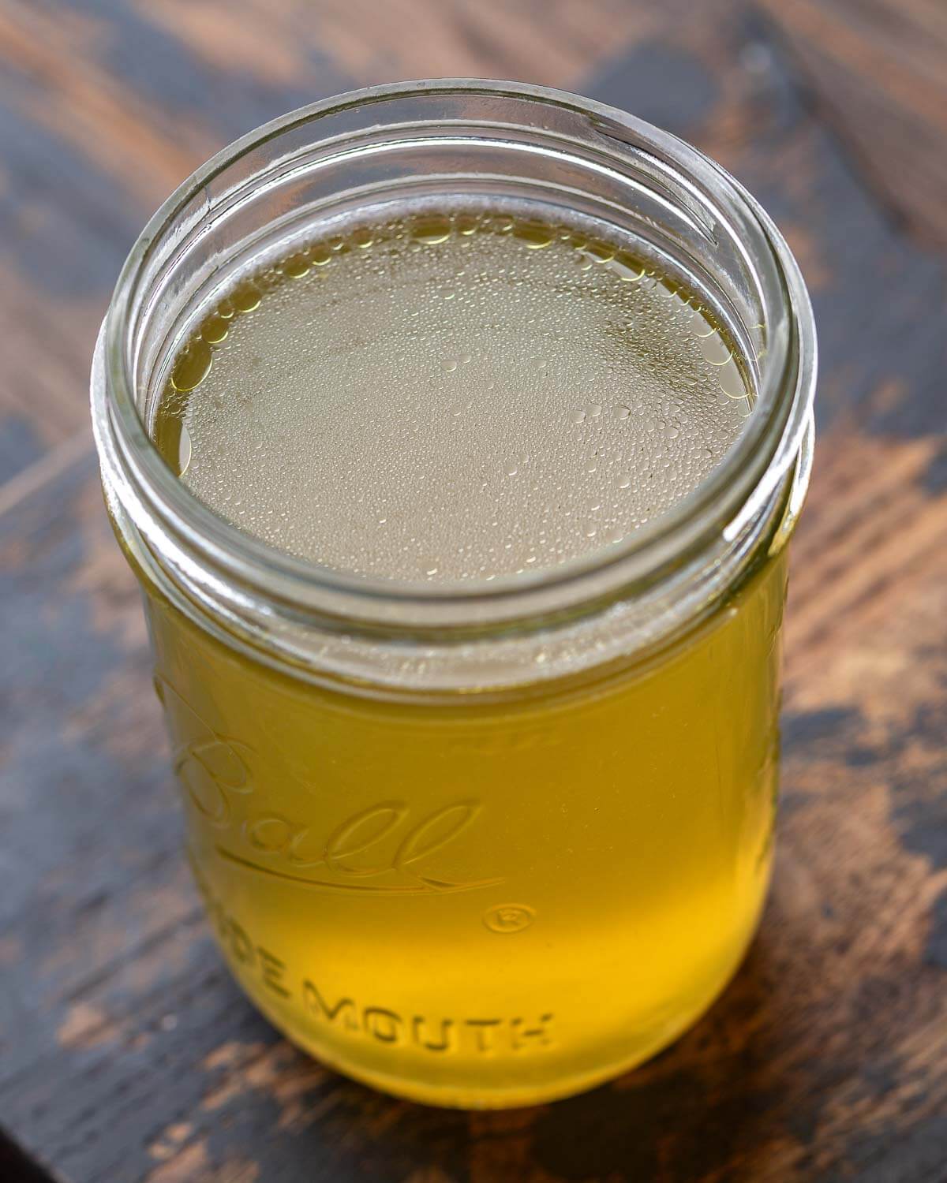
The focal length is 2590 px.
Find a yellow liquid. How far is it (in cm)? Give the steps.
Location: (476, 801)
Endpoints: (433, 233), (504, 1099)
Apparent size = √((504 - 433)² + (1099 - 233)²) = 869 px
True size ≈ 11.2 cm
Distance = focal length · true size / apparent size = 2590 · 11.2 / 869 = 33.4 cm
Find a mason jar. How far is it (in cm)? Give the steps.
Location: (475, 712)
Endpoints: (447, 80), (496, 1102)
Apparent size = √((496 - 447)² + (1102 - 80)²) = 1023 px
True size ≈ 13.1 cm
Distance = focal length · true size / apparent size = 2590 · 13.1 / 1023 = 33.2 cm
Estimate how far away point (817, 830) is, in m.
0.40
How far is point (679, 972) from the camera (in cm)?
36.1
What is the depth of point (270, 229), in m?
0.35
